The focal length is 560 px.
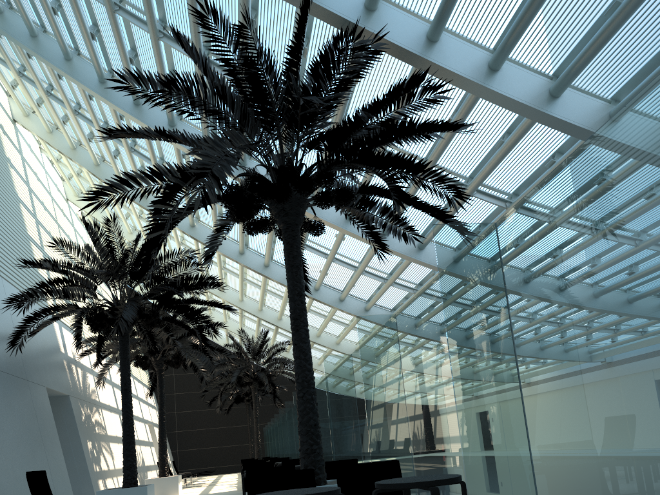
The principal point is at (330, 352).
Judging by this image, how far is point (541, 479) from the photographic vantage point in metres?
3.88

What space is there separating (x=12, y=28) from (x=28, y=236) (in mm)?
5487

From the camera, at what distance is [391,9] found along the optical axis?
7847 millimetres

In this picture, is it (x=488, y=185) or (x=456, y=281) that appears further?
(x=488, y=185)

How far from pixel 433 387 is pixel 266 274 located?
47.0ft

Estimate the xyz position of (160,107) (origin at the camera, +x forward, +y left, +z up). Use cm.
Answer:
(1362, 410, 592)

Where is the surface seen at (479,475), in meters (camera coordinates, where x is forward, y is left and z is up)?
(3.92, -1.04, -0.86)

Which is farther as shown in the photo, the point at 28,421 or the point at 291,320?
the point at 28,421

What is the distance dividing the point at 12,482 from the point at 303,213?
7.40 metres

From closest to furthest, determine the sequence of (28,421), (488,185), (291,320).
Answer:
(291,320) < (488,185) < (28,421)

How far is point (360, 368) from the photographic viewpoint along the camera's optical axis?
9.19m

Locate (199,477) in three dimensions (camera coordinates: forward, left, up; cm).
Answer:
(3370, 783, -755)

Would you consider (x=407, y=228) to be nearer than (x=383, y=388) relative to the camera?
No

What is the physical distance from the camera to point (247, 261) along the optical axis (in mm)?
19466

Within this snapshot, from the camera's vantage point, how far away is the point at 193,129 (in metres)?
13.5

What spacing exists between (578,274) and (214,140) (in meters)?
4.20

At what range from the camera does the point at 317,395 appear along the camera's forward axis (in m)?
12.5

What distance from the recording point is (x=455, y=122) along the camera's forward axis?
6520 millimetres

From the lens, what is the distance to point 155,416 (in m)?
33.2

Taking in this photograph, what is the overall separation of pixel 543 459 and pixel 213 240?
271 inches

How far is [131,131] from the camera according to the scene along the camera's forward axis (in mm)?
7153

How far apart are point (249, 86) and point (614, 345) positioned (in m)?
5.97

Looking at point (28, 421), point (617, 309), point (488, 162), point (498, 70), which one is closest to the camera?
point (617, 309)
